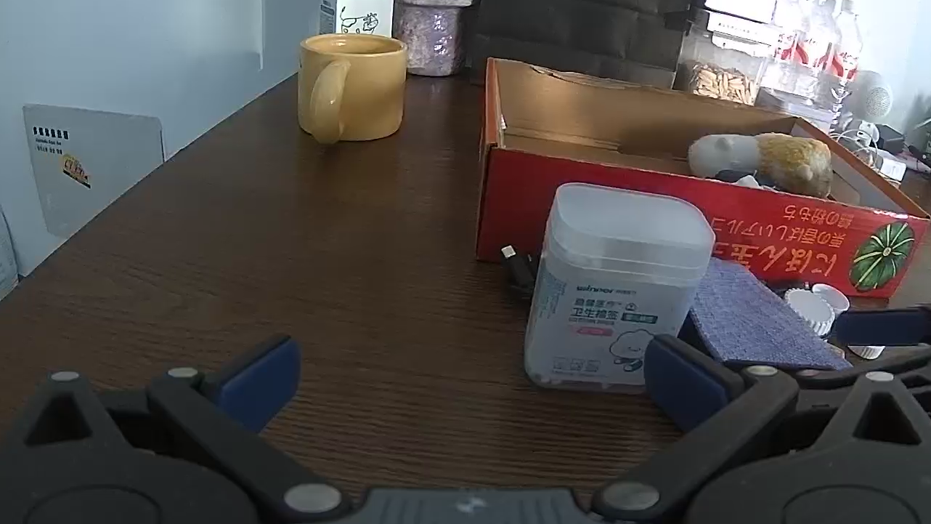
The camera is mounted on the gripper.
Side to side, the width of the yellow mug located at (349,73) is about 3.6 in.
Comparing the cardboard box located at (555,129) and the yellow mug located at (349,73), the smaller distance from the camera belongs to the yellow mug.
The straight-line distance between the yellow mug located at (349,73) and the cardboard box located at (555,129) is 7.8 in.
